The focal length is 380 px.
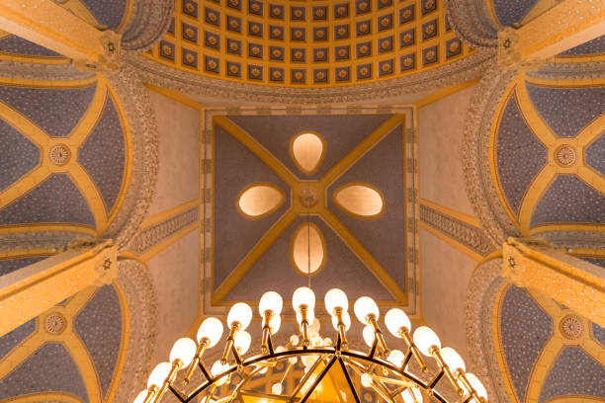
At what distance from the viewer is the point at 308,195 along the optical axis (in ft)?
28.2

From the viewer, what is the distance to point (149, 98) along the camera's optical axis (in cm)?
605

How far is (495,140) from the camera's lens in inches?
230

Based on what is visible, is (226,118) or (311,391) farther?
(226,118)

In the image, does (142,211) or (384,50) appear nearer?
(142,211)

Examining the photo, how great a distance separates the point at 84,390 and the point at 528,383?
271 inches

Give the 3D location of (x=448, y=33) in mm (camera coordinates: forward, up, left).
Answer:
(6320, 2810, -2431)

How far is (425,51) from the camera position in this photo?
670cm

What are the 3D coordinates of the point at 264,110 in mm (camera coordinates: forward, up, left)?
(8016, 1934, 805)

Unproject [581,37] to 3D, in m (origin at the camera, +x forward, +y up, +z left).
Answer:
(3.59, 1.56, -2.64)

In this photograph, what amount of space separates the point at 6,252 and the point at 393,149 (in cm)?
703

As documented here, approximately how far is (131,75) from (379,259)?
6.05 m

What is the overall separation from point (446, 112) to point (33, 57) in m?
6.49

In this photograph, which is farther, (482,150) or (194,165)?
(194,165)

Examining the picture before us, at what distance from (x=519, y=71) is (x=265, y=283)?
20.6ft

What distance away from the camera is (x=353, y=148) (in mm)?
8398

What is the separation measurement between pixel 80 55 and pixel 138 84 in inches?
54.4

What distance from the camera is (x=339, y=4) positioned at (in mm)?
7406

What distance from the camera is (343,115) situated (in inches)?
316

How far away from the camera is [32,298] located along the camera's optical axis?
3.60m

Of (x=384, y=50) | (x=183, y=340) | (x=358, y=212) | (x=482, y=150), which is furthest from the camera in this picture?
(x=358, y=212)

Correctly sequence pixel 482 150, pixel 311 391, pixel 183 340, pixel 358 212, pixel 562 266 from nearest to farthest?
pixel 311 391
pixel 183 340
pixel 562 266
pixel 482 150
pixel 358 212

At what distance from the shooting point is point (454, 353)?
3.33 m
